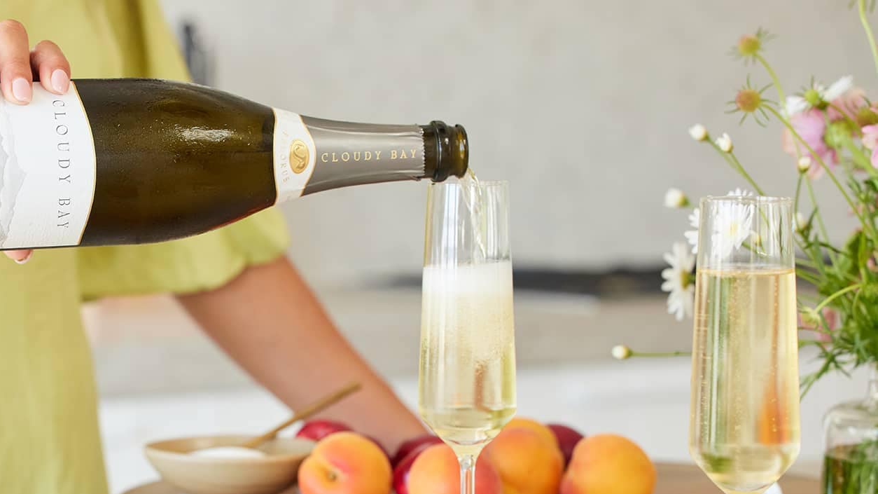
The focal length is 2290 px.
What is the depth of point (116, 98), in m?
1.220
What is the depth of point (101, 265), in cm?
183.8
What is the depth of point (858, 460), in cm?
132.7
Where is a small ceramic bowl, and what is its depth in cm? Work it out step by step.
Position in the image: (227, 471)
Endpoints: (148, 461), (295, 471)
Size in the image = √((295 - 148)² + (471 - 461)²) = 147 px
Real size ≈ 9.8 cm
Distance = focal length · real size / size in the image = 2290 · 9.8 / 147 = 152.7 cm
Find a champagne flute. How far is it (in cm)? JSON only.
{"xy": [746, 408], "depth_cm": 106.9}
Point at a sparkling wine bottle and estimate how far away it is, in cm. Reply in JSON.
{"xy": [129, 162], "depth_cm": 121.7}
